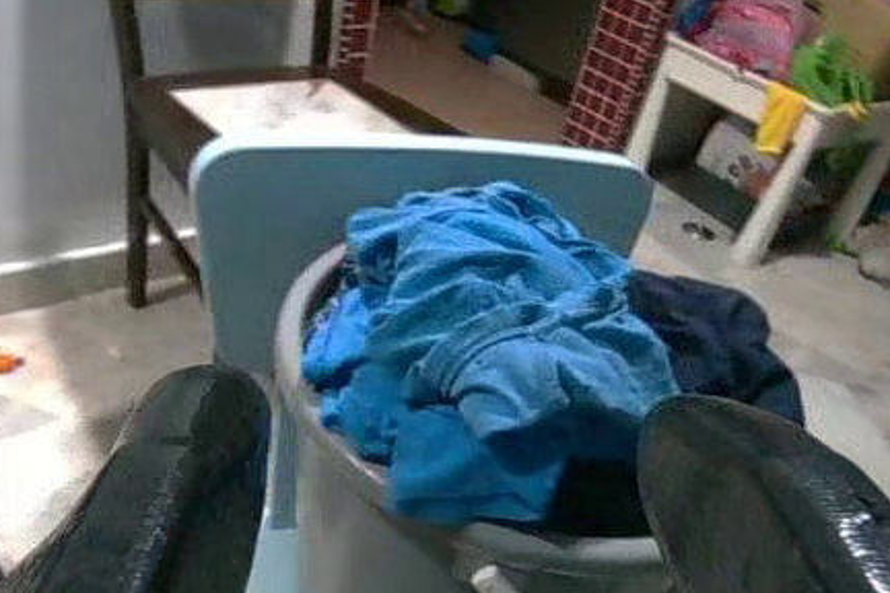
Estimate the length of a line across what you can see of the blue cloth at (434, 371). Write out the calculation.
True size ~ 18.2 cm
Endpoints: (324, 420), (626, 288)
Apparent size = sqrt((626 - 324)**2 + (420 - 288)**2) = 330 px
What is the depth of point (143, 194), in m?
1.306
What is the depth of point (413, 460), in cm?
40.4
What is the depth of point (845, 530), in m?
0.066
